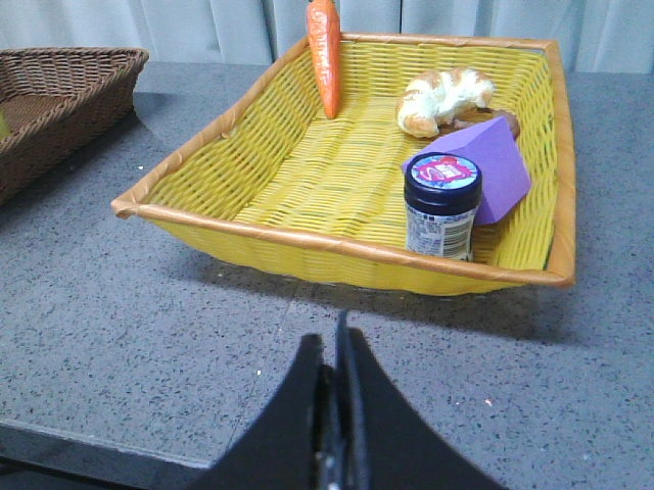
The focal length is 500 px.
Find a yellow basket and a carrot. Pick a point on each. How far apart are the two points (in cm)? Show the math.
Yellow basket: at (308, 184), depth ~ 46.7 cm
Carrot: at (325, 52), depth ~ 56.2 cm
Difference in the image plane ~ 15.7 cm
Depth difference = 56.2 - 46.7 = 9.5 cm
Total distance = sqrt(difference in the image plane**2 + depth difference**2) = sqrt(15.7**2 + 9.5**2) = 18.4 cm
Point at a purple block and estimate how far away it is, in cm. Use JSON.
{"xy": [491, 168], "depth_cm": 35.3}
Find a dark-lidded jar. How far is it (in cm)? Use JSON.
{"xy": [441, 204], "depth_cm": 30.4}
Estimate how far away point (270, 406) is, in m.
0.082
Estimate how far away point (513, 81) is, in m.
0.562
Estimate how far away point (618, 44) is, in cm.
66.0
